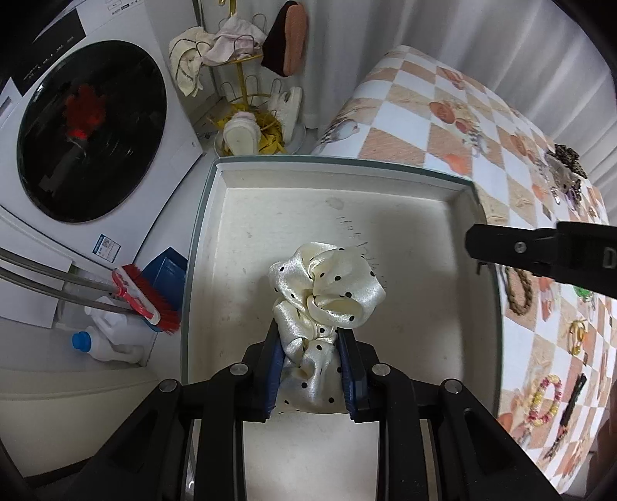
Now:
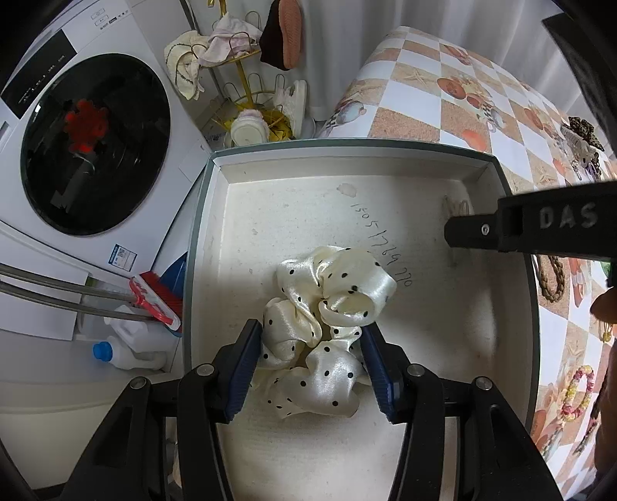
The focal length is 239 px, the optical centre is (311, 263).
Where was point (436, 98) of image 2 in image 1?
[426, 121]
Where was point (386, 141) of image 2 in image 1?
[375, 162]
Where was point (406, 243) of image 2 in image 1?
[384, 254]
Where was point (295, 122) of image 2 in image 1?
[287, 128]
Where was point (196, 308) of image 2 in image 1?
[194, 301]
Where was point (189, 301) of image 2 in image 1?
[189, 297]
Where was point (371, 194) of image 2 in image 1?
[356, 209]
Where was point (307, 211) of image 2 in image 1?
[298, 220]
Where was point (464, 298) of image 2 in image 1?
[434, 306]
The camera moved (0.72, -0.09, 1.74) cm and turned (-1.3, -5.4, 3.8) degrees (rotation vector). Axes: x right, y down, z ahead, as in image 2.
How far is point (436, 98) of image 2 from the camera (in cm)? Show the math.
Same point in image 1: (426, 121)
Lens distortion: too large to triangulate
Depth ~ 19.6 cm
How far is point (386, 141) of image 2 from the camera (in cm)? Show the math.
Same point in image 1: (375, 162)
Lens distortion: too large to triangulate
Depth ~ 13.6 cm
